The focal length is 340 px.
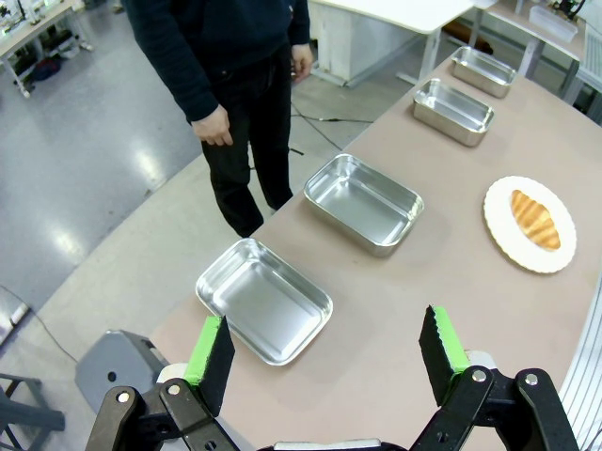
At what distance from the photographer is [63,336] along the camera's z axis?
1386mm

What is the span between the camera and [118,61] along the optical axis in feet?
8.960

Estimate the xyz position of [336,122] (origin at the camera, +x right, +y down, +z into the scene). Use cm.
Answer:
(21.4, -66.4, 202.3)

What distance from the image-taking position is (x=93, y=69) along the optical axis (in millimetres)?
2712

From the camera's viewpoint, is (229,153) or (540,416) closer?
(540,416)

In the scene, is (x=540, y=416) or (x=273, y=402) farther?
(x=273, y=402)

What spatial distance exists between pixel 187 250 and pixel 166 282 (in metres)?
0.192

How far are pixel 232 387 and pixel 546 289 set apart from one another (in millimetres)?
562

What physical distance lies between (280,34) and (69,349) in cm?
166.3

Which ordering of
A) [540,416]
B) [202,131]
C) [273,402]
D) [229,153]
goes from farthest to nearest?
[229,153] > [202,131] > [273,402] > [540,416]

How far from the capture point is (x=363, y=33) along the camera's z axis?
1991 mm

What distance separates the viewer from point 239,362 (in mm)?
478

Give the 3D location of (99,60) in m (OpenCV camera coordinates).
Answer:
(-2.116, -1.780, 2.816)

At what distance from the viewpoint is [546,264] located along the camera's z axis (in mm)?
513

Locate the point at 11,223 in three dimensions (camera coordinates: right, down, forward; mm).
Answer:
(-2033, -52, 1774)

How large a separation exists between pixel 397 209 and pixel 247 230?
3.178ft

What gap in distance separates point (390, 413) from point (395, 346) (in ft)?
0.337

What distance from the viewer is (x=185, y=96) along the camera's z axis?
2.283 ft

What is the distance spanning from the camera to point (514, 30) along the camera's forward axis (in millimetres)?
2496

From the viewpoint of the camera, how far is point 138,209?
5.817 feet

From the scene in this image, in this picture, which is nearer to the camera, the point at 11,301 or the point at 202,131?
the point at 202,131

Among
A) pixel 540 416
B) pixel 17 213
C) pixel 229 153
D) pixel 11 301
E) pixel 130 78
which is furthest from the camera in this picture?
pixel 130 78

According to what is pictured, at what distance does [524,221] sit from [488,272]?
137mm
